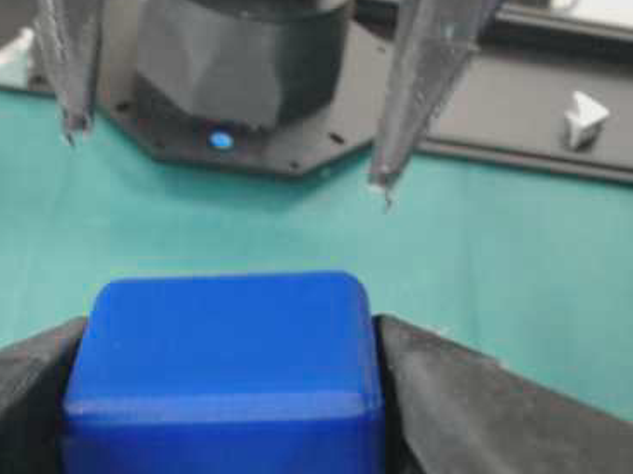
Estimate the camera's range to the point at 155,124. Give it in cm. I'd estimate 61.8 cm.
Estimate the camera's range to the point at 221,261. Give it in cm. I'd estimate 58.2 cm.
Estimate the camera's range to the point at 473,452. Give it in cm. I'd estimate 10.3 cm.
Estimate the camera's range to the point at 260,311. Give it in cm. I'd estimate 14.2 cm.
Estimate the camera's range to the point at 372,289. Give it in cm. I'd estimate 58.9 cm.
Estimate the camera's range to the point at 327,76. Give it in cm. I'd estimate 63.5 cm.
